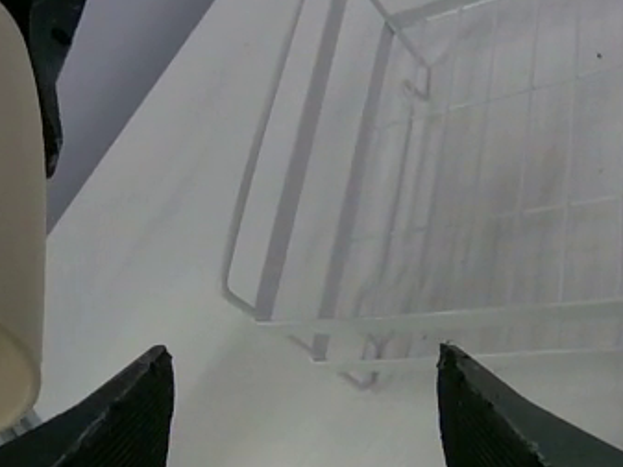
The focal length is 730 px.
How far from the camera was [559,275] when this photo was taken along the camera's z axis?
397 mm

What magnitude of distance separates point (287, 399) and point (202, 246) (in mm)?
181

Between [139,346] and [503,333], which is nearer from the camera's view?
[503,333]

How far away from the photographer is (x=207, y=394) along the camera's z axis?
0.508 meters

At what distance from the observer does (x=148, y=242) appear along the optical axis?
25.36 inches

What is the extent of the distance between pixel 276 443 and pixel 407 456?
95mm

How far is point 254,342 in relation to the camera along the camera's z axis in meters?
0.508

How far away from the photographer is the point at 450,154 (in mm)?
490

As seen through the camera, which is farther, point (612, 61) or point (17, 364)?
point (612, 61)

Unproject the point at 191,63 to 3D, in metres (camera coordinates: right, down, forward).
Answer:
(-0.125, -0.176, 0.759)

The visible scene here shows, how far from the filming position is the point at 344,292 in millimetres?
483

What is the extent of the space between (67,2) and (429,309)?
26.5cm

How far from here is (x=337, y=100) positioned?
0.589 m

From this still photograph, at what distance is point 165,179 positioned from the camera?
67.9cm

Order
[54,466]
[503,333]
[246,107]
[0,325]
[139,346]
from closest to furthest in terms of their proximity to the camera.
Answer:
1. [54,466]
2. [0,325]
3. [503,333]
4. [139,346]
5. [246,107]

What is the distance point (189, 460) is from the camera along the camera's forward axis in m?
0.487

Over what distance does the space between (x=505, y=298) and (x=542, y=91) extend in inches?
5.79

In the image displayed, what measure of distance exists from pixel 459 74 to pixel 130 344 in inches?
13.20

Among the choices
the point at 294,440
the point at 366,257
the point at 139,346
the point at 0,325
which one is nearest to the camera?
the point at 0,325

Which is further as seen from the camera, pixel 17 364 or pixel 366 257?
pixel 366 257

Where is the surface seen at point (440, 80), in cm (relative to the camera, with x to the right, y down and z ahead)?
(9.4, -11.1, 53.0)

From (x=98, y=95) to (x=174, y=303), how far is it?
12.80 inches

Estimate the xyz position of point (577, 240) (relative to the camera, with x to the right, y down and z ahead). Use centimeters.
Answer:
(14.8, 0.4, 40.2)
